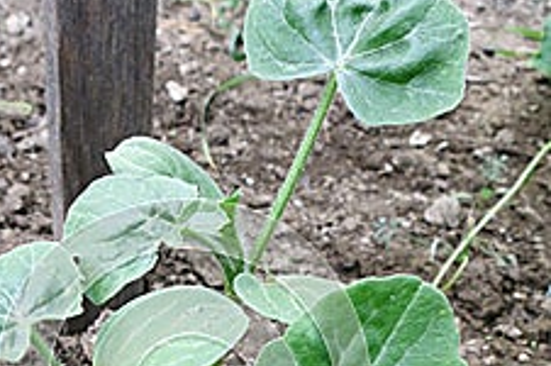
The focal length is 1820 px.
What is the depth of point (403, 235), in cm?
83.5
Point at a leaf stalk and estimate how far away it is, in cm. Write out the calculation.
Position in the image: (293, 174)
Edges: (252, 272), (335, 74)
Size in the image = sqrt((335 - 252)^2 + (272 - 74)^2) = 215 px
Real size ≈ 7.2 cm
Distance from the camera = focal length * real size / size in the image = 1820 * 7.2 / 215 = 60.9 cm
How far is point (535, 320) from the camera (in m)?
0.800
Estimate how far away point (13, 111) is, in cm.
88.7
